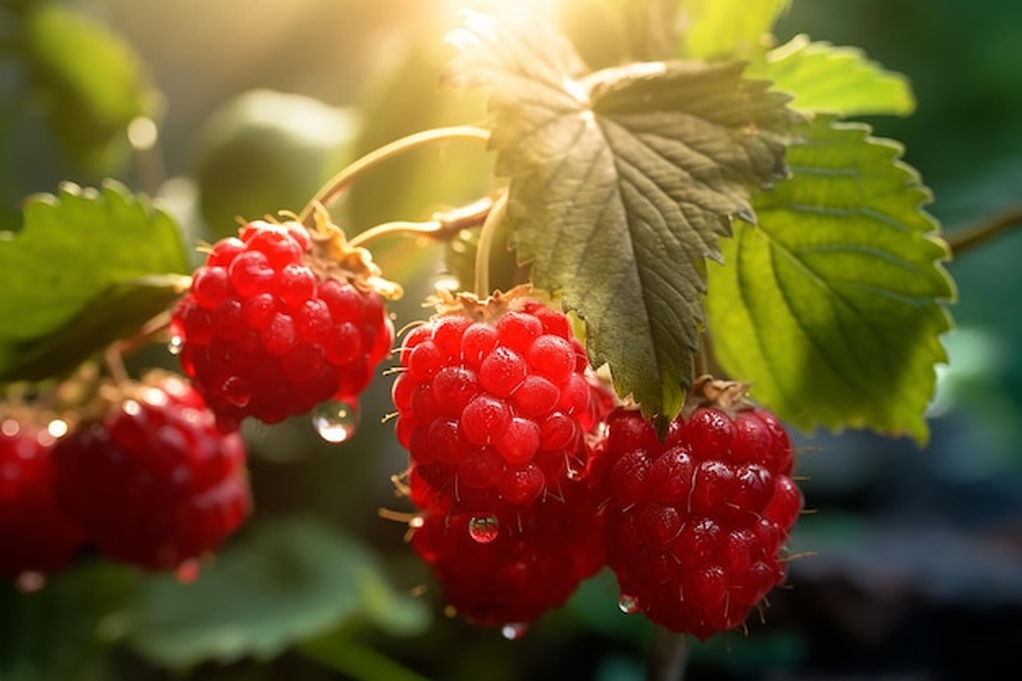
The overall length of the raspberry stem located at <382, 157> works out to 2.2 centimeters.
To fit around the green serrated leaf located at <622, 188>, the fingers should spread 2.9 centimeters.
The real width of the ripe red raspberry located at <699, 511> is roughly 1.8 centimeters.
